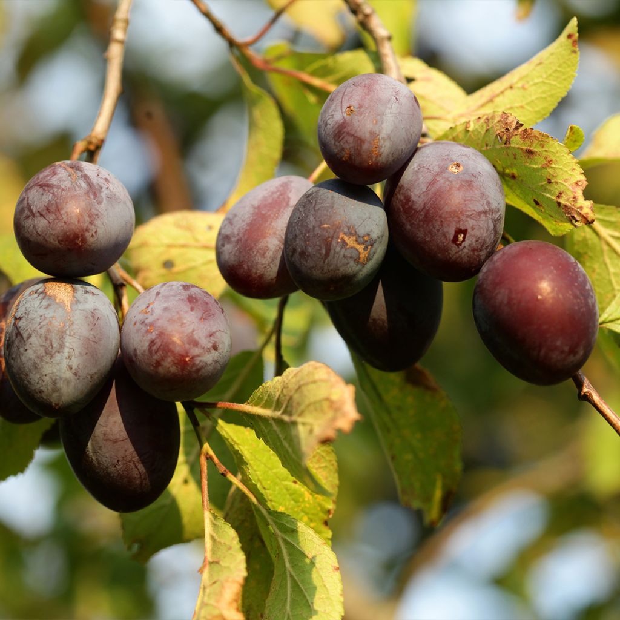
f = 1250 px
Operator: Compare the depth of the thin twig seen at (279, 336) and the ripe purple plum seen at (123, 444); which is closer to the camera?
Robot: the ripe purple plum
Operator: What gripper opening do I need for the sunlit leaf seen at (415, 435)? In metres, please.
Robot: 0.024 m
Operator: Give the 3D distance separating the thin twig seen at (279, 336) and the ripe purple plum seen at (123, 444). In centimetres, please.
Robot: 7.8 cm
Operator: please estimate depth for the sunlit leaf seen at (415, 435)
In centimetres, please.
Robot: 37.0 cm
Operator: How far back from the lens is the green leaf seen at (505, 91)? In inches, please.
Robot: 13.4 in
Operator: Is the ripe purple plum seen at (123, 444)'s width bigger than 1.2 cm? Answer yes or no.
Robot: yes
